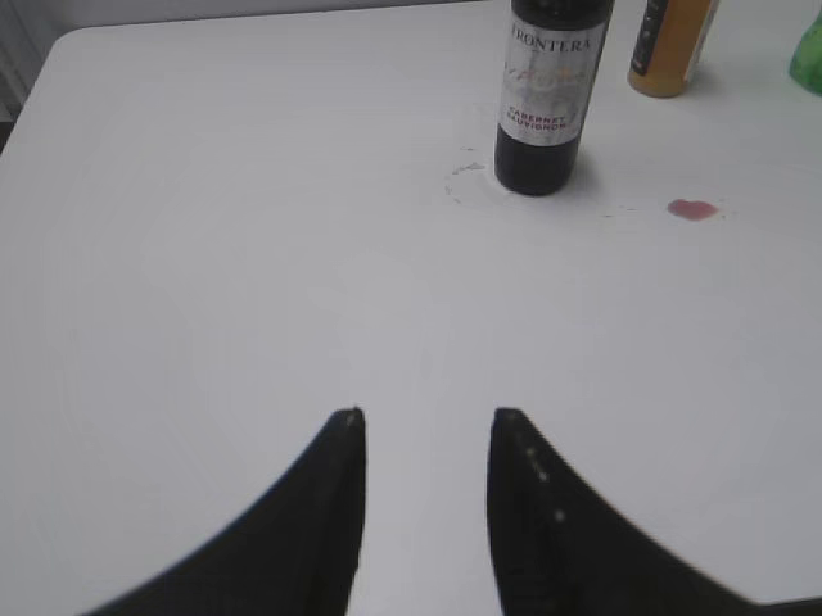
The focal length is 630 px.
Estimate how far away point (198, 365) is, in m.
0.37
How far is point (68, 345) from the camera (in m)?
0.38
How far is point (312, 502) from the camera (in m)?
0.08
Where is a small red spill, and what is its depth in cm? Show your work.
Position in the image: (691, 211)
Opposite edges: (668, 208), (715, 213)
Size in the image = sqrt((715 - 668)**2 + (213 - 208)**2) = 47 px
Real size ~ 3.2 cm
Depth = focal length * real size / size in the image = 630 * 3.2 / 47 = 42.9 cm
